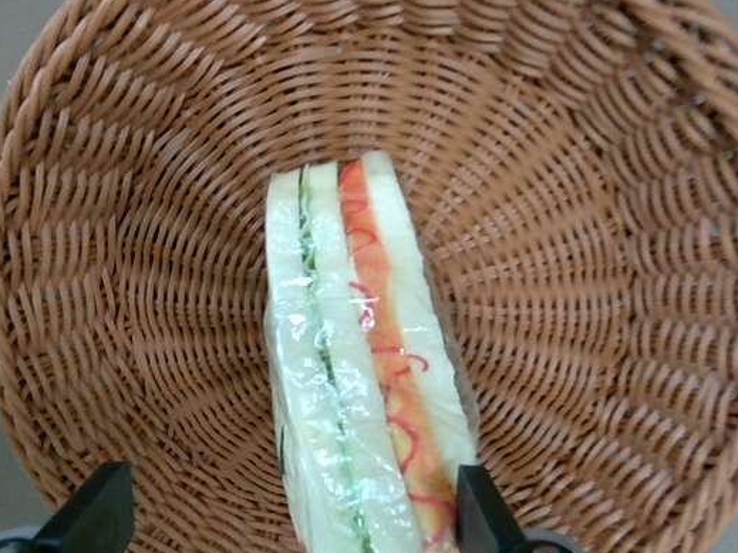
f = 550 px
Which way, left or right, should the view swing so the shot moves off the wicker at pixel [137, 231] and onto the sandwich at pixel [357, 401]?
right

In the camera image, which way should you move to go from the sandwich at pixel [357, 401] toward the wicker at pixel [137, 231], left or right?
left

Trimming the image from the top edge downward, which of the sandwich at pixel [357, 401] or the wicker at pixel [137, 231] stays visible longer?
the sandwich

